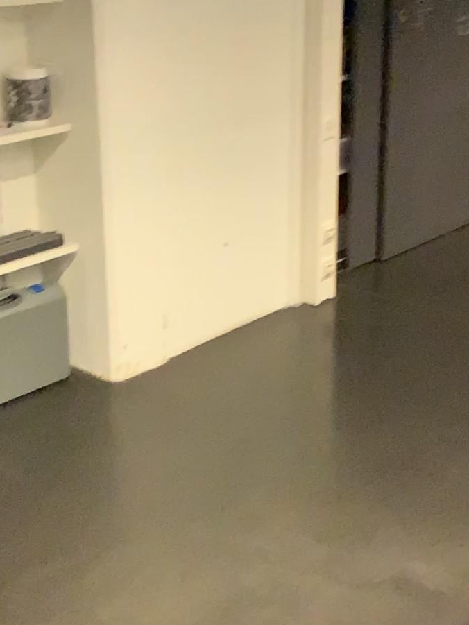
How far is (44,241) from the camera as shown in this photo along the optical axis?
11.8 ft

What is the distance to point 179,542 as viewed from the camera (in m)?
2.78

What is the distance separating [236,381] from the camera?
368 centimetres

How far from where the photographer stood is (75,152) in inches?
140

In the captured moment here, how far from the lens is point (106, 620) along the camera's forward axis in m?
2.48

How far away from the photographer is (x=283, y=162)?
4172mm

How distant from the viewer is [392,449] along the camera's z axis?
3.24m

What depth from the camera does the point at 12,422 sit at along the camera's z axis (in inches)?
134

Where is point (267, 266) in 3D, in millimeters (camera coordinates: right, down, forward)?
(127, -176, 4230)

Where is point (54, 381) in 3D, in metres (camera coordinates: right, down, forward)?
(-0.60, 0.23, 3.68)

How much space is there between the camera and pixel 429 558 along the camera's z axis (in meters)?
2.71

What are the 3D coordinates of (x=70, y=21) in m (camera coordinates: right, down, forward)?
(-0.52, -0.91, 3.40)
